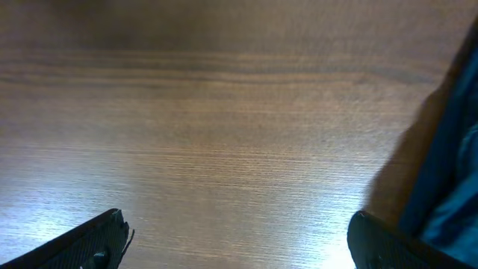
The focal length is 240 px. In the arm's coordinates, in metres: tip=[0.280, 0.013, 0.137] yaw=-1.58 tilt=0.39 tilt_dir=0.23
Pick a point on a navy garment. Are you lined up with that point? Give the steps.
Navy garment: pixel (438, 220)
Going straight down, the gripper lands at: (252, 161)
Gap right in the picture ~ 0.144 m
Gap up in the picture ~ -0.035 m
Picture right, in the arm's axes = (cos(yaw), sin(yaw)) = (cos(-1.58), sin(-1.58)) = (-0.009, -1.000)
Picture up, in the arm's axes = (-sin(yaw), cos(yaw)) = (1.000, -0.009)
Move = gap right * picture right + gap up * picture up = 0.144 * (-0.009, -1.000) + (-0.035) * (1.000, -0.009) = (-0.036, -0.144) m
Goal = tip + move = (0.280, 0.013) + (-0.036, -0.144) = (0.244, -0.131) m
Length of the move = sqrt((-0.036)**2 + (-0.144)**2) = 0.148 m
Lined up (within 0.02 m)? 0.148 >= 0.02, so no
